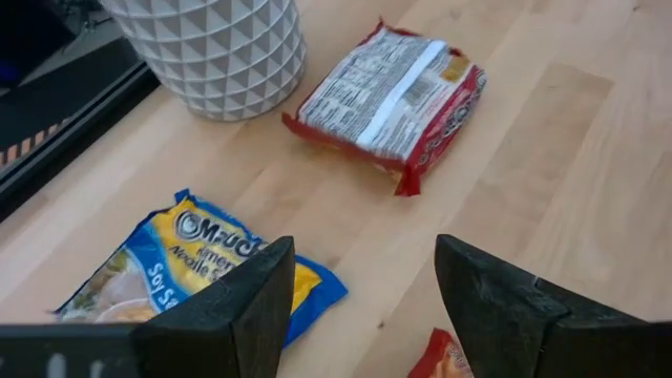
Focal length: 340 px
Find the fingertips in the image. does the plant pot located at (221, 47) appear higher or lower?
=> higher
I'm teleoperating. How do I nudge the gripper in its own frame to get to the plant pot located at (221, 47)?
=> left 3.5 inches, up 2.7 inches and forward 6.0 inches
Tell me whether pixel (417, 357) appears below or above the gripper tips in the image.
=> below
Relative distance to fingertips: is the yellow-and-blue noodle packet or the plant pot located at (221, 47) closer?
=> the yellow-and-blue noodle packet
